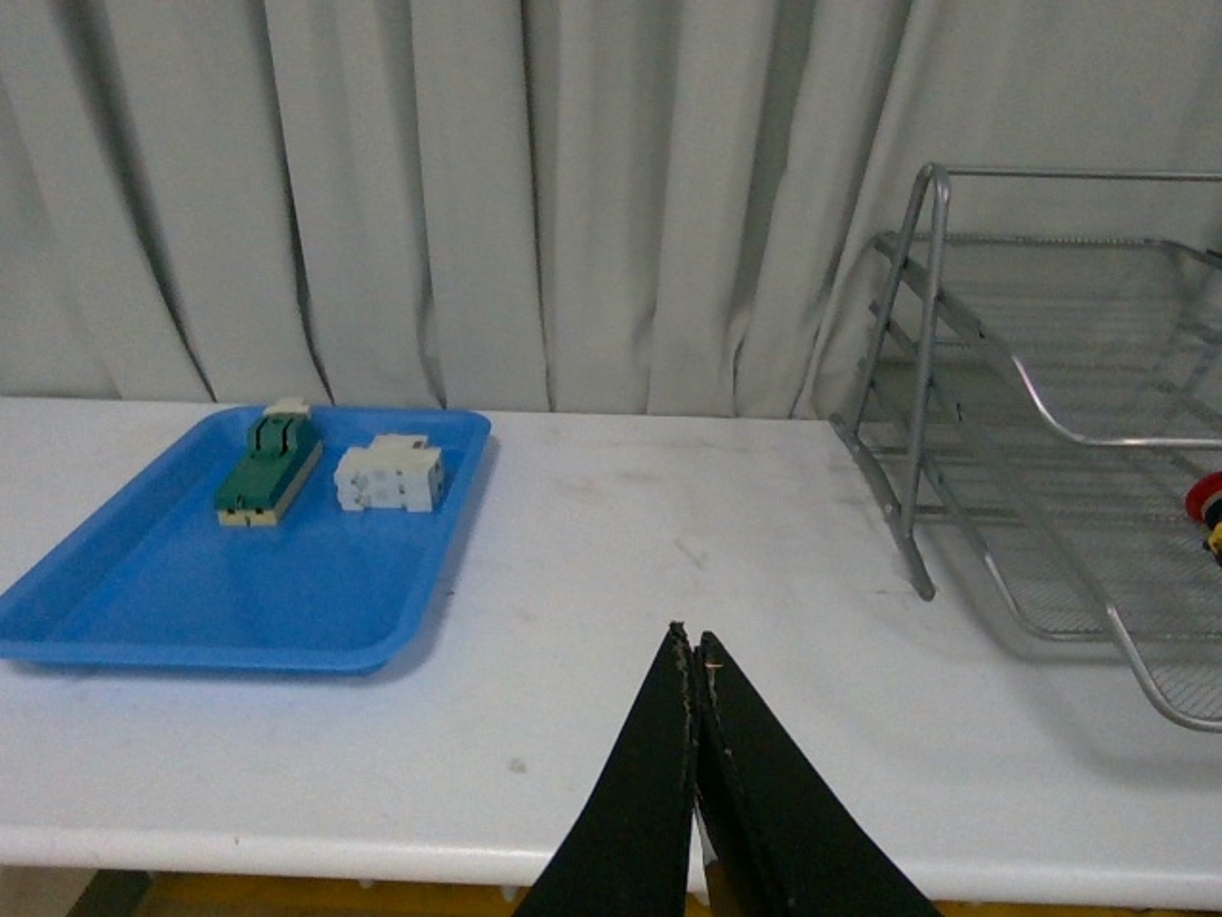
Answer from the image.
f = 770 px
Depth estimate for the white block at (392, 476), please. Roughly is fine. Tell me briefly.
The distance from the camera to the white block at (392, 476) is 61 centimetres.

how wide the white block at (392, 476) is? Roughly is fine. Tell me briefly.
To grasp the white block at (392, 476), the gripper must open about 9 centimetres.

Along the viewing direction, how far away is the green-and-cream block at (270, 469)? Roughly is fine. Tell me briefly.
In this image, the depth of the green-and-cream block at (270, 469) is roughly 64 centimetres.

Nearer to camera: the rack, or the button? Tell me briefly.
Between the rack and the button, the lens is nearest to the button.

